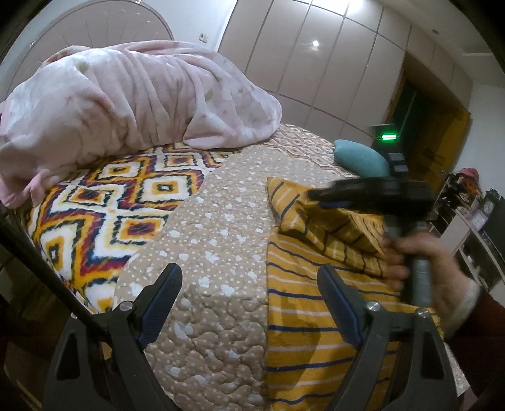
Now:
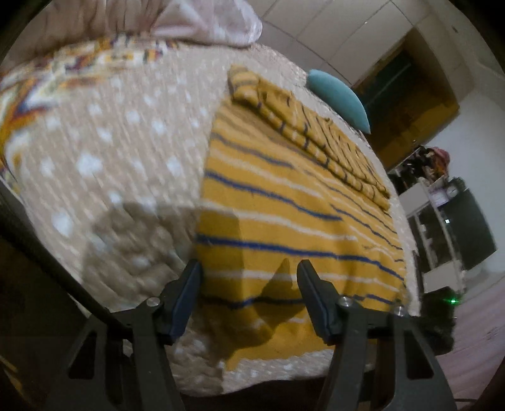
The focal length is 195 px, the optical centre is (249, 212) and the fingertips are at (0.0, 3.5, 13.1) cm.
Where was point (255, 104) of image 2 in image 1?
[301, 231]
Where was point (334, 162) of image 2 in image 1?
[370, 263]
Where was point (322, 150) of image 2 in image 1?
[360, 252]
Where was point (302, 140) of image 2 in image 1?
[341, 255]
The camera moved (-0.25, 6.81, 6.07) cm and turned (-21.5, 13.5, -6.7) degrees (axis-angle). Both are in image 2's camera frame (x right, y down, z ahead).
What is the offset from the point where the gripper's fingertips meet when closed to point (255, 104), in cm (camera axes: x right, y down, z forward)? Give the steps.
Same point in image 1: (301, 231)
Lens distortion: too large to triangulate
Depth by eye ≈ 23.3 cm
Right of the camera ≈ 0.8 cm
Down from the camera ≈ -14.5 cm
Offset = (right, down, depth) - fingertips = (0.8, -14.5, 23.3) - (0.0, 3.5, 13.1) = (0.8, -18.0, 10.2) cm
If I closed now, would that point be between the fingertips? no
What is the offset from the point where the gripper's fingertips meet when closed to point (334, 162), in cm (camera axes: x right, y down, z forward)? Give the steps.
Same point in image 1: (370, 263)
Lens distortion: too large to triangulate
Depth by eye ≈ 28.8 cm
Right of the camera ≈ 13.7 cm
Down from the camera ≈ -8.0 cm
Offset = (right, down, depth) - fingertips = (13.7, -8.0, 28.8) - (0.0, 3.5, 13.1) = (13.7, -11.5, 15.7) cm
If I closed now, would that point be between the fingertips? no
